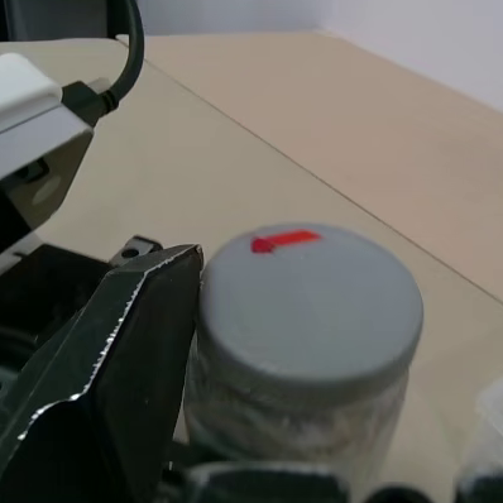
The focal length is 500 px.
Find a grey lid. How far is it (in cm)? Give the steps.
Location: (310, 322)
Edges: (201, 304), (420, 326)
Apparent span = sqrt((420 - 201)^2 + (326 - 304)^2) = 220 px
Physical span: about 4.2 cm
Depth = focal length * physical span / apparent span = 500 * 4.2 / 220 = 9.5 cm
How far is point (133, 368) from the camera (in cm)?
6.6
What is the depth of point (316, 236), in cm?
11.3
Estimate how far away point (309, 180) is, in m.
0.43
